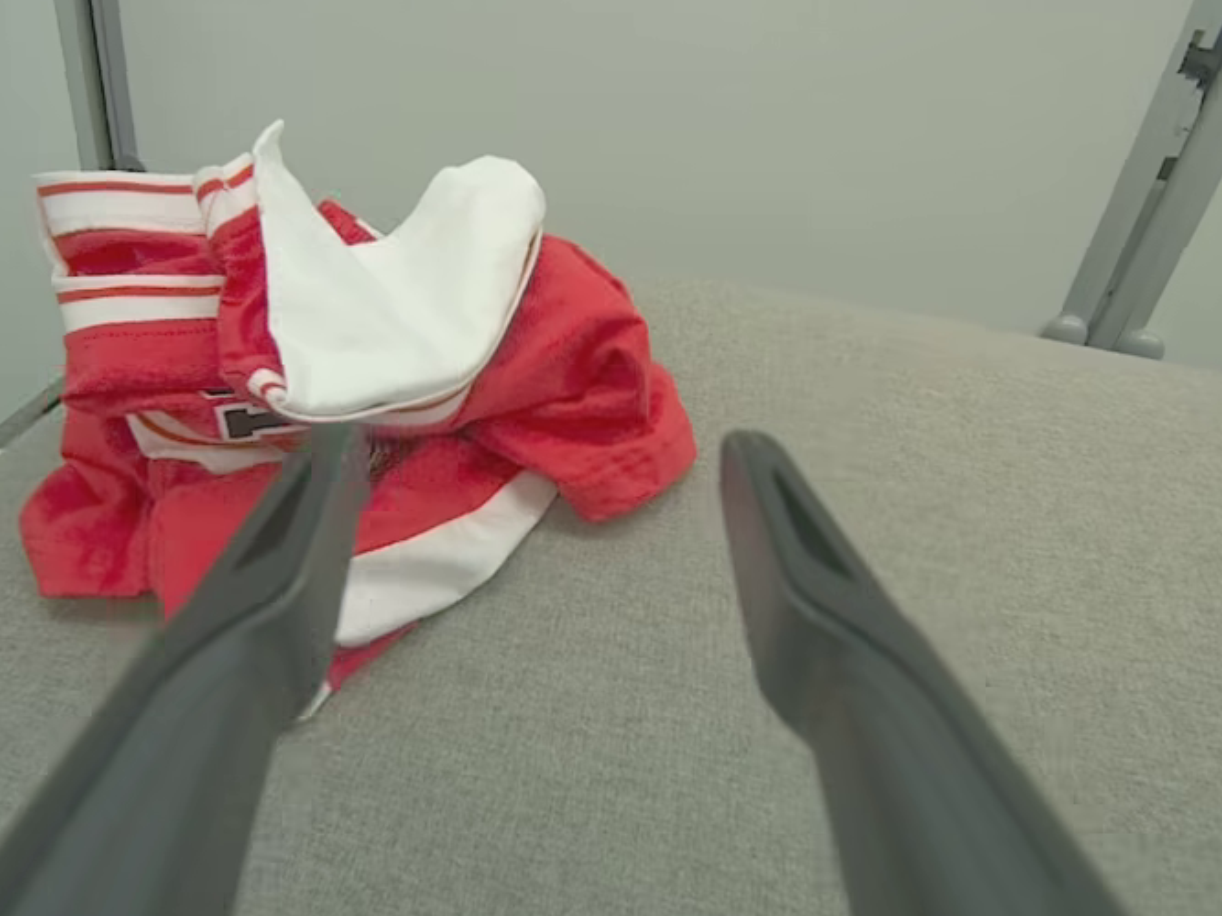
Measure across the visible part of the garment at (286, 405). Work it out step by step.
Physical size ≈ 21.1 cm
Endpoints: (65, 394), (687, 425)
Size in pixels = √((687 − 65)² + (425 − 394)²) = 623 px
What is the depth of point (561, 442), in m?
0.310
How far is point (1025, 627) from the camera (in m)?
0.293
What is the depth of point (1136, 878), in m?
0.227
